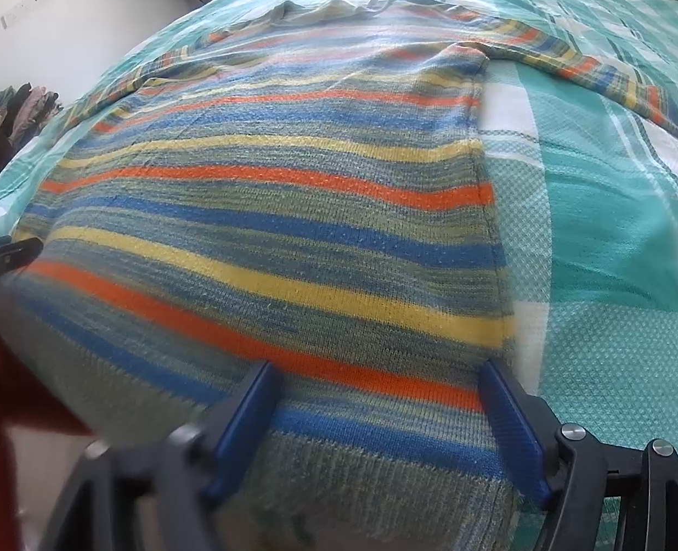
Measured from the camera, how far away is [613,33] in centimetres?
33.4

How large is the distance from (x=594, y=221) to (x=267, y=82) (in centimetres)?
23.1

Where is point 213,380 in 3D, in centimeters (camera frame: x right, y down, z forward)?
(-4.2, 3.4, 10.4)

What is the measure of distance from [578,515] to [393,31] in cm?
36.1

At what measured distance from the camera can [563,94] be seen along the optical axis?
0.601ft

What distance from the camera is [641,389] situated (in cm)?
7.7

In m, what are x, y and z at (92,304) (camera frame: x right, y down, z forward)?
(-0.109, 0.012, 0.120)

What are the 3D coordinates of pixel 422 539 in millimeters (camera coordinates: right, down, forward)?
(22, 77, 74)

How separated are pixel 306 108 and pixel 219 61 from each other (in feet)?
0.71

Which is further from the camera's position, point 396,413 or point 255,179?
point 255,179

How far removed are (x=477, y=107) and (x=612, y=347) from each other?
0.15 m

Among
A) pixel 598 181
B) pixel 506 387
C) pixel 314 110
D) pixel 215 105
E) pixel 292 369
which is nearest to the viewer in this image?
pixel 506 387

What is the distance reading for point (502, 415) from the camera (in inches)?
3.14

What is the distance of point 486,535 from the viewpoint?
0.227ft

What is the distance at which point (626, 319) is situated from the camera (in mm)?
91

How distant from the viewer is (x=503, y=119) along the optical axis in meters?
0.16

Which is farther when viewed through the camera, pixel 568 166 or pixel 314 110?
pixel 314 110

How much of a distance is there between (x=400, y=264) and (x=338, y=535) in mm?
92

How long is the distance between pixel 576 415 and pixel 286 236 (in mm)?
122

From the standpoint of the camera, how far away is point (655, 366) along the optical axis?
0.257 feet

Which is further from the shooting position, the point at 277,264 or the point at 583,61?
the point at 583,61

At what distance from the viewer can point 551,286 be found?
10.4 centimetres

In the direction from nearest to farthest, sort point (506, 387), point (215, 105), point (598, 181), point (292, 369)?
point (506, 387), point (292, 369), point (598, 181), point (215, 105)
